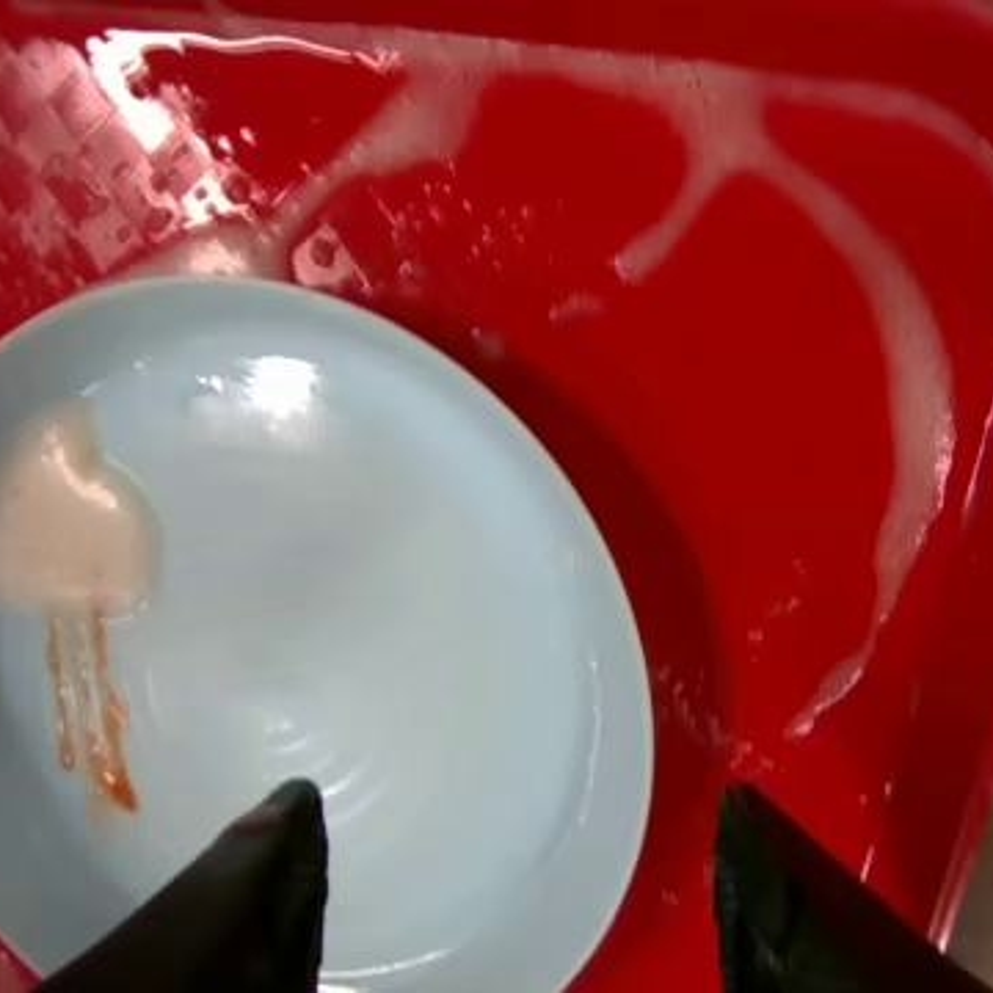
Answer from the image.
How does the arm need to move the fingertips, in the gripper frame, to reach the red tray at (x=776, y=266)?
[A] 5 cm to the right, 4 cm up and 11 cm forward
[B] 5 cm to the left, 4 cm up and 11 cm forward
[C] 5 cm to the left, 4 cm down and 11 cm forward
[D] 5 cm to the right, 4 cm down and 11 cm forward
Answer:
A
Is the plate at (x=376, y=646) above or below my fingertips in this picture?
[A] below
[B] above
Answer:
B
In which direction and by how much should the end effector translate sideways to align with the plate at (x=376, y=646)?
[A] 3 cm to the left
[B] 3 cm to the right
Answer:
A
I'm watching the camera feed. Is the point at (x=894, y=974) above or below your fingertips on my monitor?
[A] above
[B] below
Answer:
B
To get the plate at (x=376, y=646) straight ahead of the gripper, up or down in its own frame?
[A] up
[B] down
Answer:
B
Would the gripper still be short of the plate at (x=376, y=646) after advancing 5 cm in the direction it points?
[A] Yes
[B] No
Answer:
A
